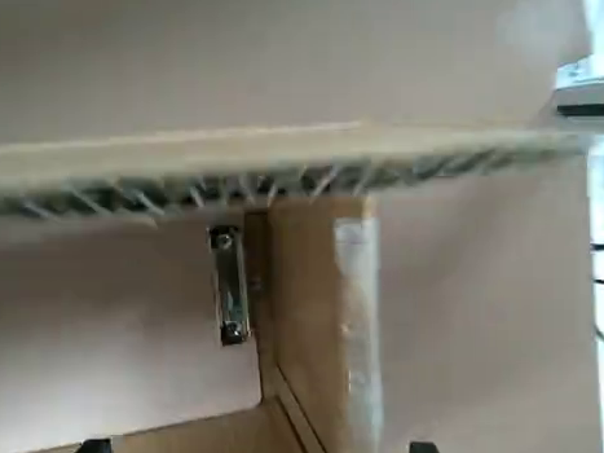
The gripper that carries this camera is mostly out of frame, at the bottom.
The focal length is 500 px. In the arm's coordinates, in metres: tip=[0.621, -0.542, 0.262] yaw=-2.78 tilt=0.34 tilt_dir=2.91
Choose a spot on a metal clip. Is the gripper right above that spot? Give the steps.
Metal clip: pixel (224, 237)
Going straight down, the gripper lands at: (191, 252)
Gap right in the image ≈ 0.026 m
Gap up in the image ≈ 0.010 m
Image right, in the arm's axes = (cos(yaw), sin(yaw)) = (cos(-2.78), sin(-2.78)) = (-0.935, -0.354)
Image up, in the arm's axes = (-sin(yaw), cos(yaw)) = (0.354, -0.935)
Move = gap right × image right + gap up × image up = 0.026 × (-0.935, -0.354) + 0.010 × (0.354, -0.935) = (-0.021, -0.019) m
Target = tip + move = (0.621, -0.542) + (-0.021, -0.019) = (0.600, -0.561) m
Length of the move = √((-0.021)² + (-0.019)²) = 0.028 m
Lined up (within 0.02 m)? 0.028 ≥ 0.02, so no
